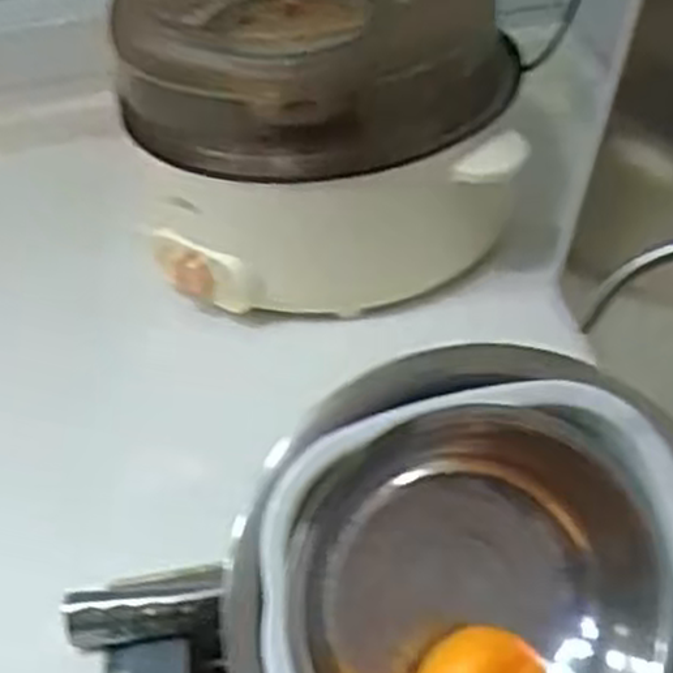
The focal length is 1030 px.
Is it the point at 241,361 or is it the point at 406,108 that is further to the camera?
the point at 241,361

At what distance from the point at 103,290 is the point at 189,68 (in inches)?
10.14

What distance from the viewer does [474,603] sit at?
0.59 metres

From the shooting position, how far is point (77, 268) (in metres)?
0.97

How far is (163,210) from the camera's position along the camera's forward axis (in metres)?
0.85

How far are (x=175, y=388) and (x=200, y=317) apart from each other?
0.319 ft

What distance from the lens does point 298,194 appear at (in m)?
0.79

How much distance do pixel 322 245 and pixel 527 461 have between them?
0.993 feet

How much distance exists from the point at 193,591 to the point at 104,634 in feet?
0.20

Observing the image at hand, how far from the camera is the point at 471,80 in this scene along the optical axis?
0.82 metres

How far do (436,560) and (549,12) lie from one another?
76.4 cm

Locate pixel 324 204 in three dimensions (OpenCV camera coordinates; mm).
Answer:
(-9, -99, 793)

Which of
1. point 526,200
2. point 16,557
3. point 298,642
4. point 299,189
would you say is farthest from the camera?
point 16,557

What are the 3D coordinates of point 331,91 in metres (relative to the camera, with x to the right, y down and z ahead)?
(-0.003, -0.180, 0.782)

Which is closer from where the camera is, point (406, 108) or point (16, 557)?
point (406, 108)

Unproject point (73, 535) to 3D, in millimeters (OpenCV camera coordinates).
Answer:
(-280, 213, 1087)

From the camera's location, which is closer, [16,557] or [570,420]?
[570,420]

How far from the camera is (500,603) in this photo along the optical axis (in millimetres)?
590

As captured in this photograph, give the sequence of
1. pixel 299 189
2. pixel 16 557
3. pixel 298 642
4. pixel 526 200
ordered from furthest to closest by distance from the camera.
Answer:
pixel 16 557 → pixel 526 200 → pixel 299 189 → pixel 298 642

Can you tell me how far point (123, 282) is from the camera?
0.94 m

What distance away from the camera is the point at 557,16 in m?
1.15

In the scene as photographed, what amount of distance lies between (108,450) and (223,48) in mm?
451

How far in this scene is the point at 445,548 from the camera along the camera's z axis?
0.60 m
